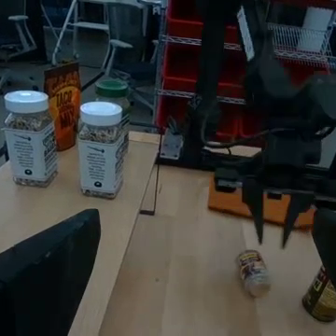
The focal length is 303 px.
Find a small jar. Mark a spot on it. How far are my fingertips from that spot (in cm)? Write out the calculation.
Where the fingertips would meet: at (209, 223), depth ~ 11.0 cm
Small jar: at (253, 273), depth ~ 43.8 cm
Ahead = object depth - fingertip depth = 43.8 - 11.0 = 32.8 cm
Right of the fingertips ~ 9.4 cm
Down from the fingertips ~ 13.1 cm
Distance = sqrt(ahead**2 + right**2 + down**2) = sqrt(32.8**2 + 9.4**2 + 13.1**2) = 36.5 cm
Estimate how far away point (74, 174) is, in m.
0.40
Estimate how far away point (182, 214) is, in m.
0.58
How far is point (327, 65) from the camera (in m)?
1.98
